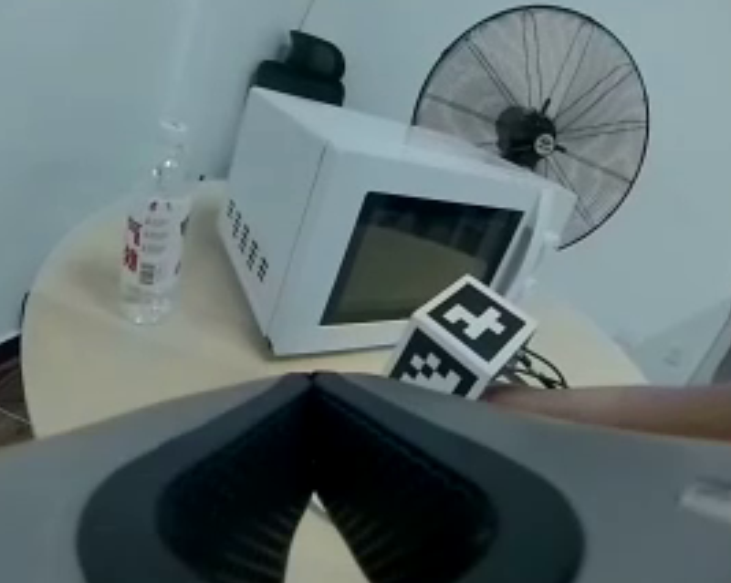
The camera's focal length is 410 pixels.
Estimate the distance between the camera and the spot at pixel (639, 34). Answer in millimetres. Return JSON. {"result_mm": 1335}
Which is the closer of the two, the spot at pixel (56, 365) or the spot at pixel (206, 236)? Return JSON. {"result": "spot at pixel (56, 365)"}
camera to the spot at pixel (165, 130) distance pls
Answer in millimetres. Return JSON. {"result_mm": 349}
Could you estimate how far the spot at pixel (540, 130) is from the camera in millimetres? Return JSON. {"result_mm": 1190}
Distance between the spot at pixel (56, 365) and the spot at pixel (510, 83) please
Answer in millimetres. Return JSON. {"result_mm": 1312}
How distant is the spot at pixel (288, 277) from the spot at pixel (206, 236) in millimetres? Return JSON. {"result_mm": 292}
